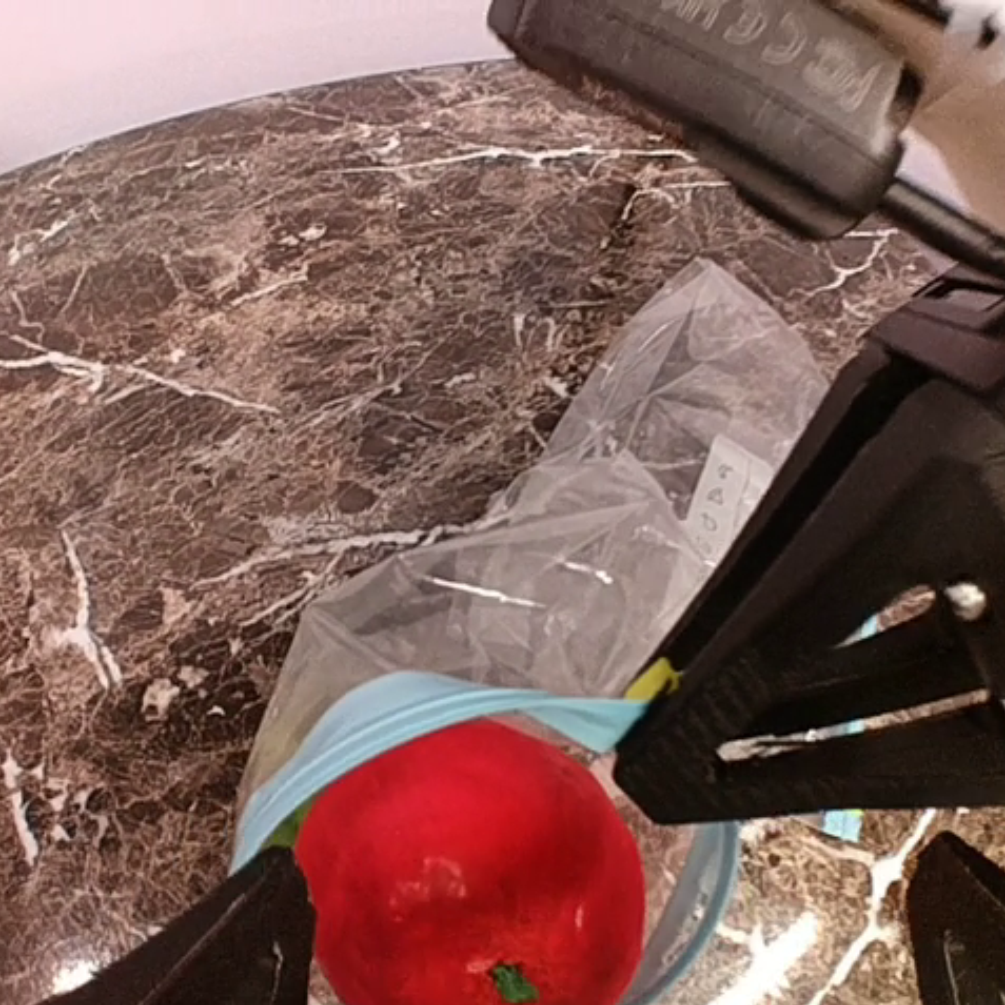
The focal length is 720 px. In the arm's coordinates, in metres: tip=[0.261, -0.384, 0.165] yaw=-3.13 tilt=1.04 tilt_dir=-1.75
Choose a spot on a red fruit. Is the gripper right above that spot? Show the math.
Red fruit: pixel (473, 864)
Going straight down, the gripper lands at: (558, 901)
Error right in the image ≈ -0.016 m
Error up in the image ≈ 0.006 m
Image right, in the arm's axes = (cos(yaw), sin(yaw)) = (cos(-3.13), sin(-3.13)) = (-1.000, -0.012)
Image up, in the arm's axes = (-sin(yaw), cos(yaw)) = (0.012, -1.000)
Move = error right · image right + error up · image up = -0.016 · (-1.000, -0.012) + 0.006 · (0.012, -1.000) = (0.016, -0.006) m
Target = tip + move = (0.261, -0.384) + (0.016, -0.006) = (0.277, -0.390) m
Length of the move = √(0.016² + (-0.006)²) = 0.017 m
Lined up (within 0.02 m)? 0.017 < 0.02, so yes
